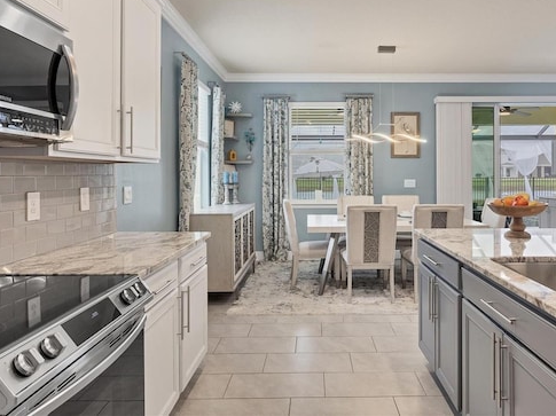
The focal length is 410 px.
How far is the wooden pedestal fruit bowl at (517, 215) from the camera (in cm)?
238.3
